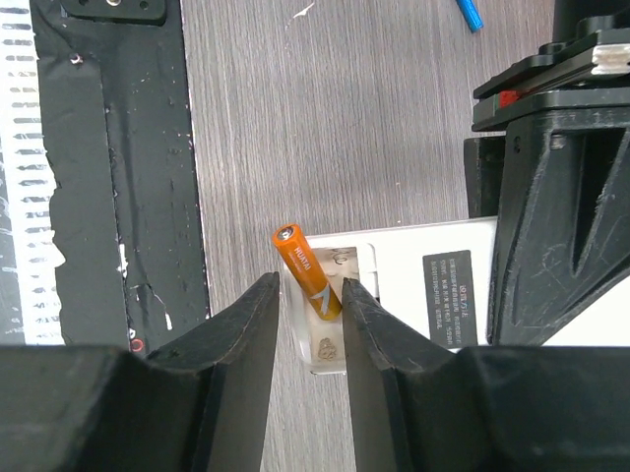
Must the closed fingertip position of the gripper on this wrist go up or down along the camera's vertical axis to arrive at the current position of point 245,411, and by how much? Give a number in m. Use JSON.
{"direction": "down", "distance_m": 0.019}

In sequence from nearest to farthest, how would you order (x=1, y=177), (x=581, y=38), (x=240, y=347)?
(x=240, y=347) → (x=581, y=38) → (x=1, y=177)

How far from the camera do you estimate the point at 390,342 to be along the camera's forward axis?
0.081m

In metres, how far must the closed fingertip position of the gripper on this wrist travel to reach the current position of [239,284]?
0.176

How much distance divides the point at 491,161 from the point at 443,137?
0.229 m

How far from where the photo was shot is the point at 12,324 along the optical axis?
0.269m

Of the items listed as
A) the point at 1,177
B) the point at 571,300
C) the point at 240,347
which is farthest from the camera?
the point at 1,177

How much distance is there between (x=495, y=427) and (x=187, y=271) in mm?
295

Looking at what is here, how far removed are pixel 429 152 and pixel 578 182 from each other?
249 mm

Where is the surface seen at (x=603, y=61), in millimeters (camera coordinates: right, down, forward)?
(68, -41, 91)

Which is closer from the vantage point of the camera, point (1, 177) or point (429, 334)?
point (429, 334)

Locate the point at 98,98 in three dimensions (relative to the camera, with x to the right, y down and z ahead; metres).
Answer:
(-0.160, -0.101, 0.281)

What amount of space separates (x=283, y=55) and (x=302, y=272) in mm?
249

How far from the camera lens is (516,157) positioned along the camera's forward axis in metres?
0.117

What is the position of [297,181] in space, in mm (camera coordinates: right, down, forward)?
(-16, -46, 325)

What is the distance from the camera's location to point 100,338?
0.284m

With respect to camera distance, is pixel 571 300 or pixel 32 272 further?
pixel 32 272

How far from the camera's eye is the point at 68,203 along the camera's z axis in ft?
0.907

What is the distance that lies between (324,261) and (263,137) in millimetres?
201

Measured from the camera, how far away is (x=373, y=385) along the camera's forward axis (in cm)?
6.7

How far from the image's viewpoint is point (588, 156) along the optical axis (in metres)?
0.115

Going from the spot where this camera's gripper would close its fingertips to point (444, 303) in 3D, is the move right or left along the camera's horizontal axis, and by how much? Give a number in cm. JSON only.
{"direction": "right", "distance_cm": 4.9}

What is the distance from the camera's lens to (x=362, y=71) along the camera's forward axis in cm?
33.9

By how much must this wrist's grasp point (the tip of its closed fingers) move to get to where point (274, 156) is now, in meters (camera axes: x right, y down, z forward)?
(-0.032, -0.083, 0.170)

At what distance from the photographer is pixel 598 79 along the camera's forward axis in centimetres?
9.7
